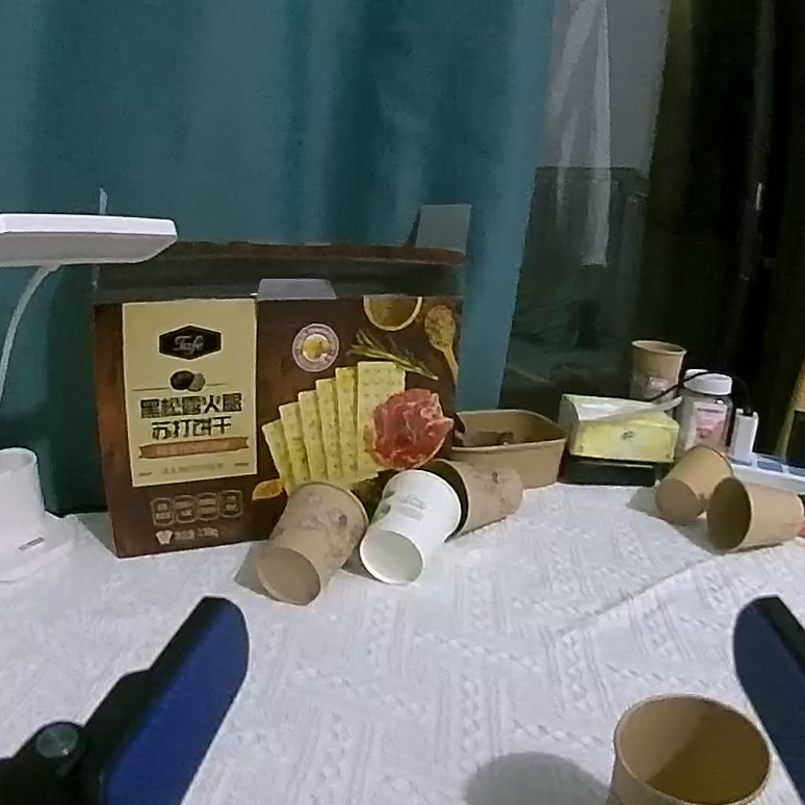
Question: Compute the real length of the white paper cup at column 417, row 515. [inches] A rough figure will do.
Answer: 4

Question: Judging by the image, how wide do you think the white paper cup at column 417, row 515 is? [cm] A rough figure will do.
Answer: 6

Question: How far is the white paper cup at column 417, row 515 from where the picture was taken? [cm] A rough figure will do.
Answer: 51

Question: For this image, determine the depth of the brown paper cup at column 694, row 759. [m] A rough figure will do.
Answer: 0.27

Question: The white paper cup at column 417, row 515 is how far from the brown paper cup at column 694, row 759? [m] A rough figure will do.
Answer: 0.30

